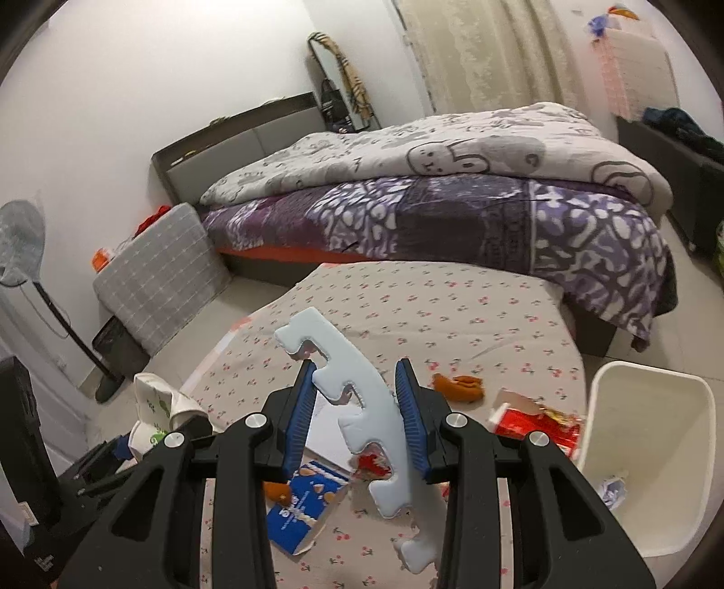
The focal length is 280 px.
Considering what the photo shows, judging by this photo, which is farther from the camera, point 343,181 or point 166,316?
point 166,316

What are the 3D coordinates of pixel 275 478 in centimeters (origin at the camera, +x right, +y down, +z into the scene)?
(-2.3, 5.0, 6.5)

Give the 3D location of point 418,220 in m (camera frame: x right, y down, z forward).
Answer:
(0.116, -0.152, 0.506)

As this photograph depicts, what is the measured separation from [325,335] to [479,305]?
0.312 metres

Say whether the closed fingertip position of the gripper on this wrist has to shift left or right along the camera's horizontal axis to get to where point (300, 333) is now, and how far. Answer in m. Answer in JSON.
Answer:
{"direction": "left", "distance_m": 0.026}

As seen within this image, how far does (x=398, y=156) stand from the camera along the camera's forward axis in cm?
63.2

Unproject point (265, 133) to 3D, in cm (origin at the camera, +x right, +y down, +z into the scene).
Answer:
(-67.7, -124.3, 173.2)

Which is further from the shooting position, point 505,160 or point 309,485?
point 505,160

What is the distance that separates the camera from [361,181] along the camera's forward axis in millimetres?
742

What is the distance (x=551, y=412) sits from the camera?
19.3cm

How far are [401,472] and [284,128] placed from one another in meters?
2.313

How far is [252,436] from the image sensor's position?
70mm

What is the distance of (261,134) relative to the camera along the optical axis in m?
1.706

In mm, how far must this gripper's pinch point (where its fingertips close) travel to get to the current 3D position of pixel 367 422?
29

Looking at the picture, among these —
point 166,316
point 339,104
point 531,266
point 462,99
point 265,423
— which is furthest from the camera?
point 339,104

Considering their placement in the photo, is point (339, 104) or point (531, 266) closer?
point (531, 266)

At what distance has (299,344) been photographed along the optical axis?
12.1 centimetres

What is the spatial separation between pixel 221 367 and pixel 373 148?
2.365 feet

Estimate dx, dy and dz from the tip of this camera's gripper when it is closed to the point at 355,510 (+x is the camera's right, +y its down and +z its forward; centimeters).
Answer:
(-0.2, 17.3, 9.3)

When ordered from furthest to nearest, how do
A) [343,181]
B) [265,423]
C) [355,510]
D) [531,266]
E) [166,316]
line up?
[166,316] > [343,181] > [531,266] > [355,510] > [265,423]

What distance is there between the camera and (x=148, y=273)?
1.066 m

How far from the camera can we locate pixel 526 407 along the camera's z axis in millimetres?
210

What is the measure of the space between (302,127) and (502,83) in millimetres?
1691

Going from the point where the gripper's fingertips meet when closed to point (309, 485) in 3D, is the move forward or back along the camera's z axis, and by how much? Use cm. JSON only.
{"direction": "forward", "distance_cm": 11.0}

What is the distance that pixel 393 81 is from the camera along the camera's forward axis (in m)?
2.026

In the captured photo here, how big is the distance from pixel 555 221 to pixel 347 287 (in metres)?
0.385

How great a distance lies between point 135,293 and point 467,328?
1.384 meters
